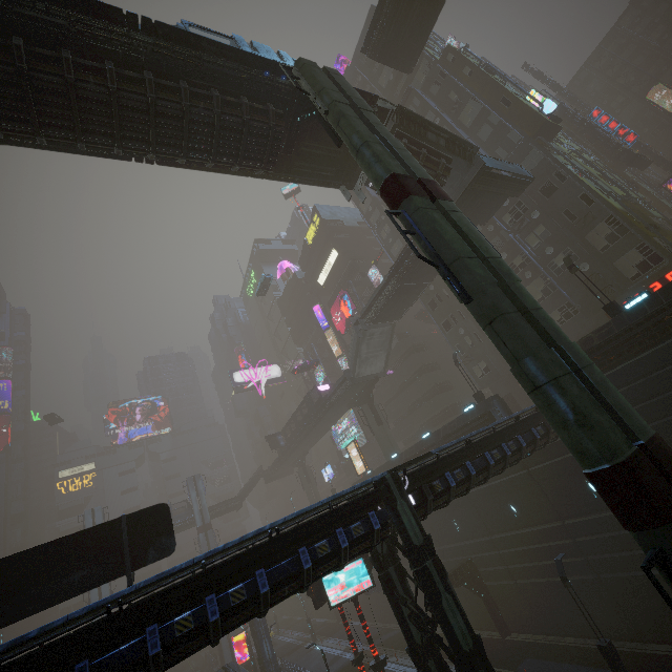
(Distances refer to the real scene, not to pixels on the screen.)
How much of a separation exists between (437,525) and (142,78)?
34.6 metres

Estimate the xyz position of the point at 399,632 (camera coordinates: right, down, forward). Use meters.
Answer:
(6.22, 29.02, 32.88)

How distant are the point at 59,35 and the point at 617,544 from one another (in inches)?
1307

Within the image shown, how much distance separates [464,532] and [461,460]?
1625 centimetres

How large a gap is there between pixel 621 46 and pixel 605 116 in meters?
34.9

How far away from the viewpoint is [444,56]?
34.9 meters

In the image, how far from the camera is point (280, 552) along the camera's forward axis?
393 inches

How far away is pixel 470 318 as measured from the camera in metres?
36.2

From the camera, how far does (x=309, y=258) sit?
6303 centimetres

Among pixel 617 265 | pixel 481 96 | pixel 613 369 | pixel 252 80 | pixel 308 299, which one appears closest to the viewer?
pixel 252 80

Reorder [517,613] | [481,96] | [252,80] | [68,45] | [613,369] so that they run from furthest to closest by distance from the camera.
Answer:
1. [481,96]
2. [517,613]
3. [613,369]
4. [252,80]
5. [68,45]

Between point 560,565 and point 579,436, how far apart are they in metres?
14.1

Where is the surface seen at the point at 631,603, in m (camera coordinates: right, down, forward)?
(15.49, 14.00, 17.61)

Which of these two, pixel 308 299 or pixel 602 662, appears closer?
pixel 602 662

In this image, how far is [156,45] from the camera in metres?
13.4

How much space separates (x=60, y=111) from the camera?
12609 mm

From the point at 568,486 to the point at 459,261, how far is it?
18419 millimetres

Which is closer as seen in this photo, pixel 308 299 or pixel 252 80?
pixel 252 80

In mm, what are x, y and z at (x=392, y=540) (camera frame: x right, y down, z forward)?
(2031, 7384, 12148)

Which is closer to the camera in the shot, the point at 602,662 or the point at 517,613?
the point at 602,662

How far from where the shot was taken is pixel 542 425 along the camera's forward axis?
17844 mm

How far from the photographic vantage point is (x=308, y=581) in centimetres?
999

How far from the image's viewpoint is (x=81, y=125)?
13.2 metres
